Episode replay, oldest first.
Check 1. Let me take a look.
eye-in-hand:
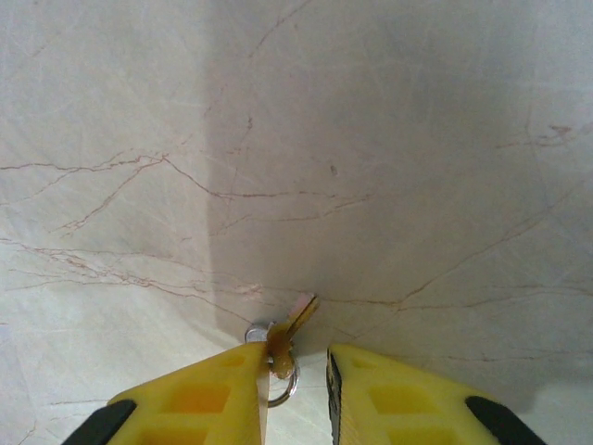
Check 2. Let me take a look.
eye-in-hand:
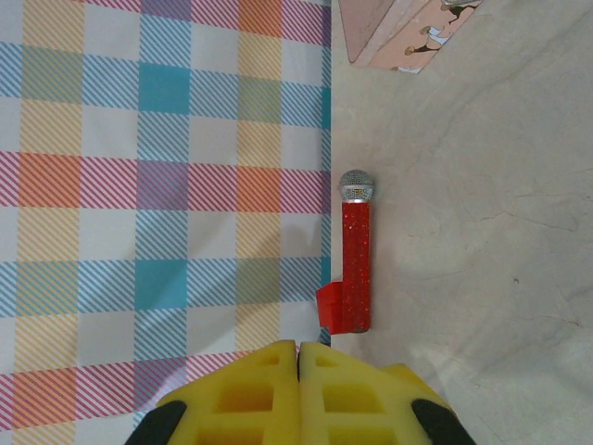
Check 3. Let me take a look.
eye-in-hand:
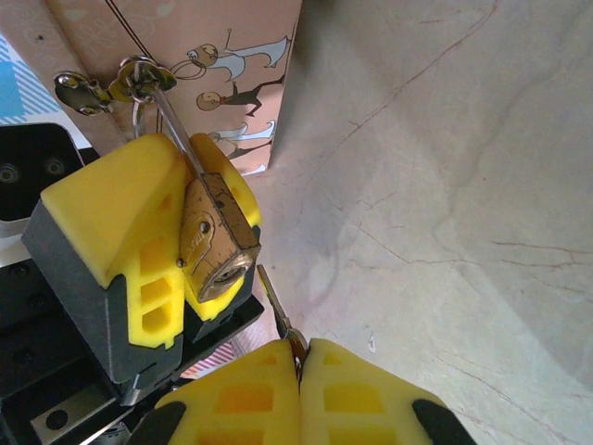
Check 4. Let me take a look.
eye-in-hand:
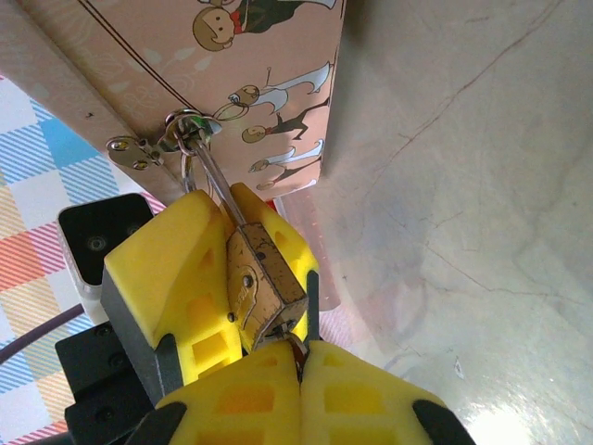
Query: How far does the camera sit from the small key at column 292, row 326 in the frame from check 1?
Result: About 9.1 cm.
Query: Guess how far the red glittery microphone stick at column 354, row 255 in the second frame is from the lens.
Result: 52.1 cm or so.
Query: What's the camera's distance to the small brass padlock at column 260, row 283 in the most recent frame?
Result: Close to 9.4 cm.
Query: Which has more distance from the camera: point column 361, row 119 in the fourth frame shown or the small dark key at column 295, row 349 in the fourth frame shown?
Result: Looks like point column 361, row 119 in the fourth frame shown.
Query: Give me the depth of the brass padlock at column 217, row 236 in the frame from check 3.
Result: It's roughly 9.4 cm from the lens.
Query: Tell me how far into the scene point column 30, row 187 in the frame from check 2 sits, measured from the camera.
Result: It's 58.6 cm away.
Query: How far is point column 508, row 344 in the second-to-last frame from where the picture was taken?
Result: 9.0 cm, roughly.
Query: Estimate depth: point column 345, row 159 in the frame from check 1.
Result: It's 7.2 cm away.
